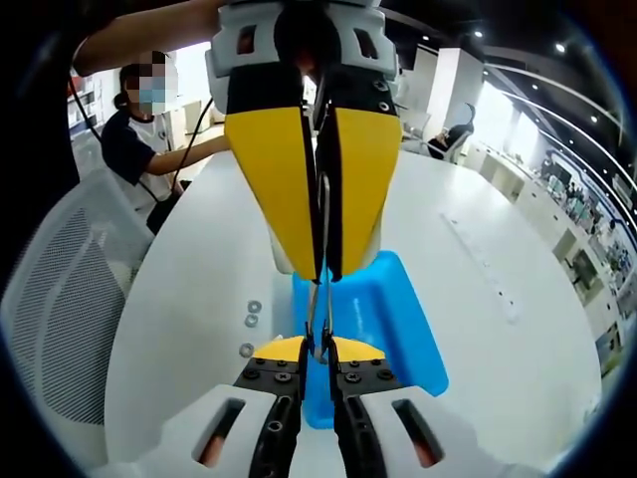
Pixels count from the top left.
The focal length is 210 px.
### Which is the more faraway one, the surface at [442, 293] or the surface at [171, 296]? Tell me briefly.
The surface at [442, 293] is the more distant one.

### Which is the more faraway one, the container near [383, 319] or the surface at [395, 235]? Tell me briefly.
The surface at [395, 235] is the more distant one.

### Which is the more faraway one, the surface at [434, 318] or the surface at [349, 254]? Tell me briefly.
The surface at [434, 318] is the more distant one.

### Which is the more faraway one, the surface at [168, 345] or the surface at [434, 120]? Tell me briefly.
The surface at [434, 120] is the more distant one.

